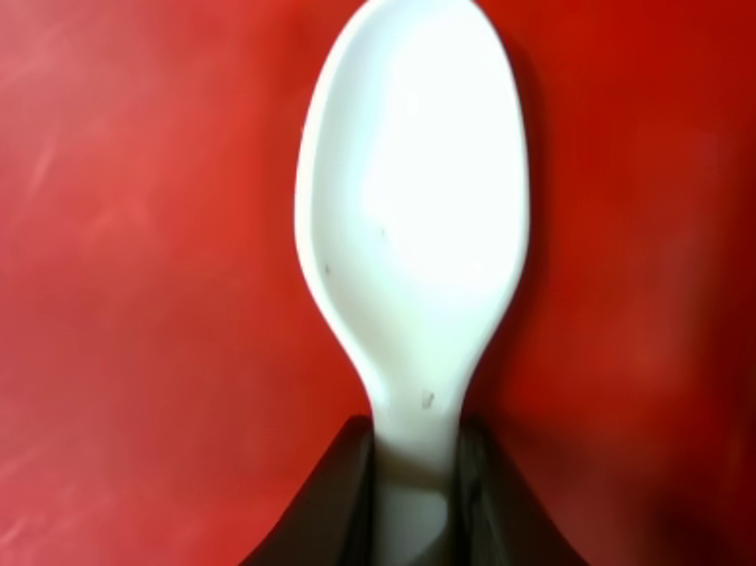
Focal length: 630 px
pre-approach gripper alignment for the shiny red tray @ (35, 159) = left by 6 cm / up by 4 cm
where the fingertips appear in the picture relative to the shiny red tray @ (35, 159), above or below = below
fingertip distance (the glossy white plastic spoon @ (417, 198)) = 4 cm
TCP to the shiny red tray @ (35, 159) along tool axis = 2 cm
